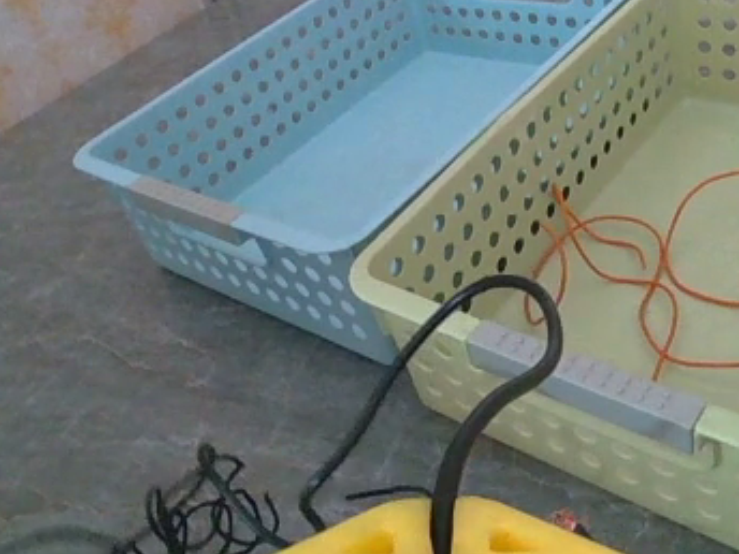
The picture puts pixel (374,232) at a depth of 34 cm.
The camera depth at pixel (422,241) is 35 cm.
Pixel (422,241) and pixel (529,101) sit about 9 cm from each other.
